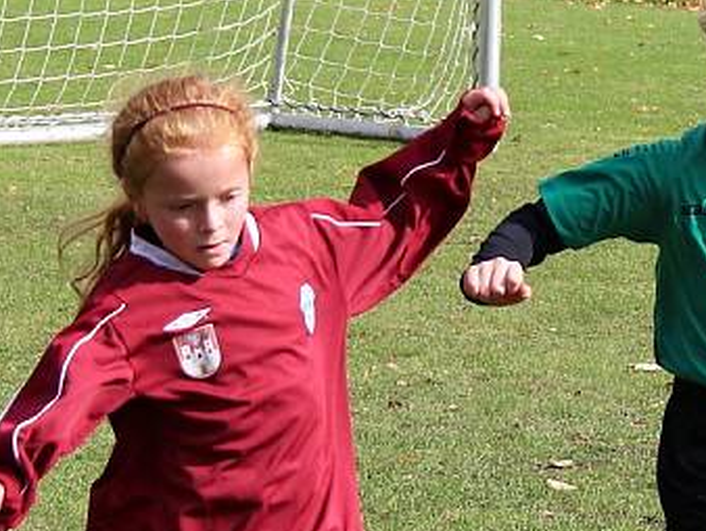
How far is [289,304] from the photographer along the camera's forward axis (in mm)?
8048

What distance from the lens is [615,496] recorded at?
48.3ft

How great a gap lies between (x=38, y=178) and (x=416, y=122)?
15.1 ft

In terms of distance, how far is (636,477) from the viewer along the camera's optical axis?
1521 centimetres

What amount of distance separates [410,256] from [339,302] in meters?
0.38

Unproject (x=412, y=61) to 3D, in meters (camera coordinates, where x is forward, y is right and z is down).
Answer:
(36.63, 0.44, -1.52)

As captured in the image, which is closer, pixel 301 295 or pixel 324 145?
pixel 301 295

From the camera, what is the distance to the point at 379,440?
52.4 feet

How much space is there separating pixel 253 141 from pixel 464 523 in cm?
612

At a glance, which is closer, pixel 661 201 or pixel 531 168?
pixel 661 201

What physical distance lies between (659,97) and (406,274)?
1026 inches

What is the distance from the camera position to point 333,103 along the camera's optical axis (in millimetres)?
32968

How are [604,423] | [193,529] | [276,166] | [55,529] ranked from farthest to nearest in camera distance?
[276,166], [604,423], [55,529], [193,529]

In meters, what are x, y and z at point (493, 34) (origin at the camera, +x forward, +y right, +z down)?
(28.25, 0.81, -1.33)

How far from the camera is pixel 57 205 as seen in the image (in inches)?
985

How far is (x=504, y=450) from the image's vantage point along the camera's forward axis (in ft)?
51.7

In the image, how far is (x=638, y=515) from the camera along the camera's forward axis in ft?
47.1

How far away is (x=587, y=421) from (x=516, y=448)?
0.81 metres

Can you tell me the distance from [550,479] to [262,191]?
1051cm

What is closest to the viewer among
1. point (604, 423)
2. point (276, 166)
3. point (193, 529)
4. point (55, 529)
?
point (193, 529)

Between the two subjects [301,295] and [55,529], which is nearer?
[301,295]

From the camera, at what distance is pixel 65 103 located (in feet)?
108

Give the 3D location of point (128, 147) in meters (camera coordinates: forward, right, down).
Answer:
(8.01, -0.37, -0.19)
